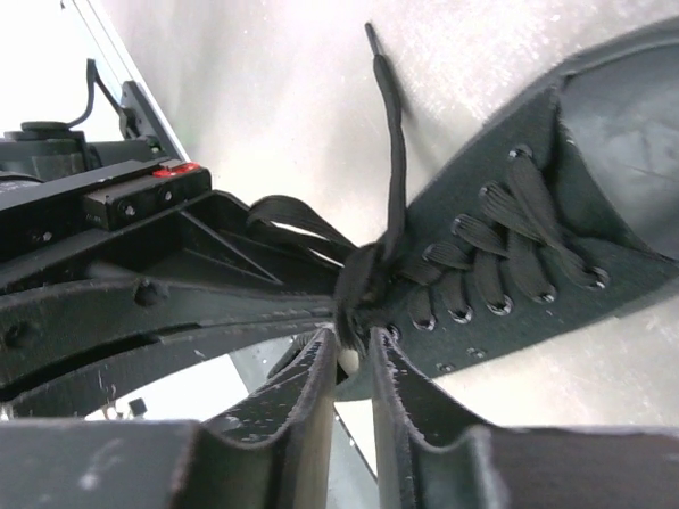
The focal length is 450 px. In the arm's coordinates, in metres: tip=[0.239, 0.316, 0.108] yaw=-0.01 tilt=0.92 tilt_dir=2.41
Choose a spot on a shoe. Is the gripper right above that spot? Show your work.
Shoe: at (580, 210)
Where the gripper would land: (420, 308)
Error right in the picture ≈ 0.050 m
Error up in the picture ≈ 0.043 m
Picture right, in the arm's axes = (cos(yaw), sin(yaw)) = (cos(-0.01), sin(-0.01)) = (1.000, -0.010)
Picture up, in the arm's axes = (-sin(yaw), cos(yaw)) = (0.010, 1.000)
Move = error right * picture right + error up * picture up = 0.050 * (1.000, -0.010) + 0.043 * (0.010, 1.000) = (0.050, 0.042) m
Target = tip + move = (0.239, 0.316) + (0.050, 0.042) = (0.289, 0.358) m
Distance to move = sqrt(0.050^2 + 0.042^2) = 0.065 m
Lined up (within 0.02 m)? 0.065 >= 0.02, so no
